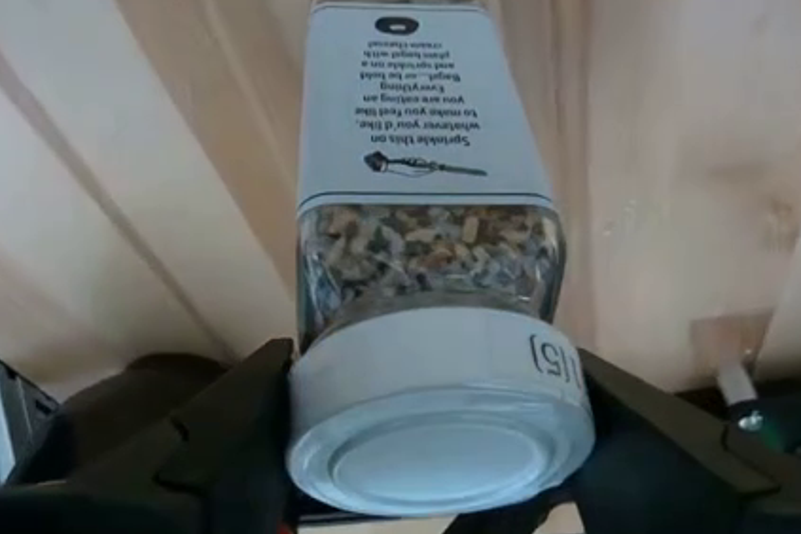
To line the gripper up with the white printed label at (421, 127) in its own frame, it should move 0.2 cm left and 4.1 cm up.
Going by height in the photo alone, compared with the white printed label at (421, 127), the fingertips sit lower.
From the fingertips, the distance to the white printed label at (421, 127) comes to 4.2 cm.
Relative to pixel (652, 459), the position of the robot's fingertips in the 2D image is higher.
